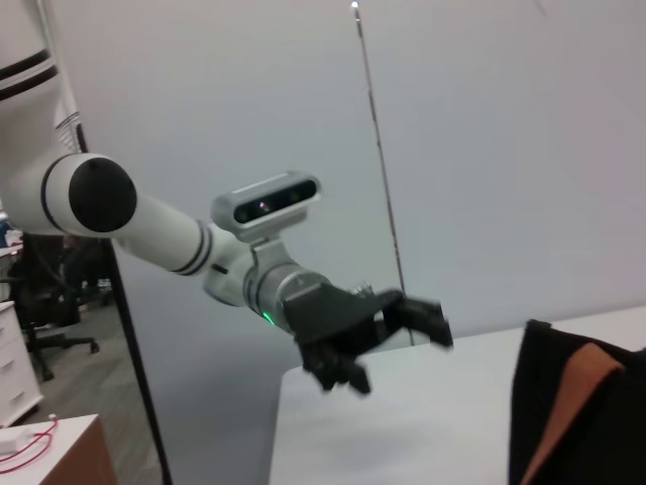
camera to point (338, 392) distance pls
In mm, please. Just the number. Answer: 757
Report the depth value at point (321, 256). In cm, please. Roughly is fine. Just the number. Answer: 86
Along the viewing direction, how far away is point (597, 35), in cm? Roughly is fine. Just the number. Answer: 81
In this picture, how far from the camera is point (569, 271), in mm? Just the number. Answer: 867
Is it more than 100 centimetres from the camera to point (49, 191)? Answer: nope
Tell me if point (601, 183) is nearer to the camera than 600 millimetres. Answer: nope
